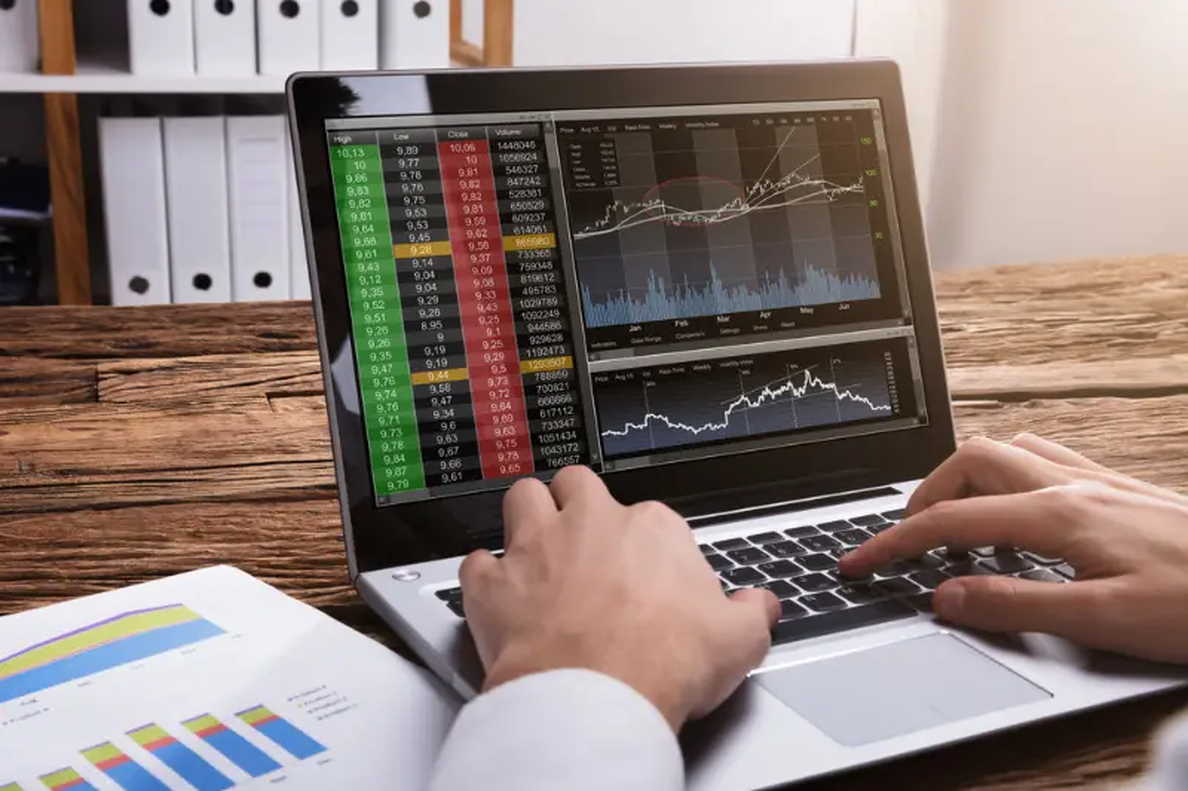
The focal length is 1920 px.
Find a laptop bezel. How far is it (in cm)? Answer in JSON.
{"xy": [640, 484], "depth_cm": 100.9}
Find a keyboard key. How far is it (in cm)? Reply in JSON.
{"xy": [839, 621], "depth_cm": 89.3}
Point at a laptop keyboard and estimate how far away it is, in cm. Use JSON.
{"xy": [838, 594], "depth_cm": 92.1}
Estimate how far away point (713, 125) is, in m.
1.053
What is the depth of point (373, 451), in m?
0.954
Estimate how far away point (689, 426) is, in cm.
102.2
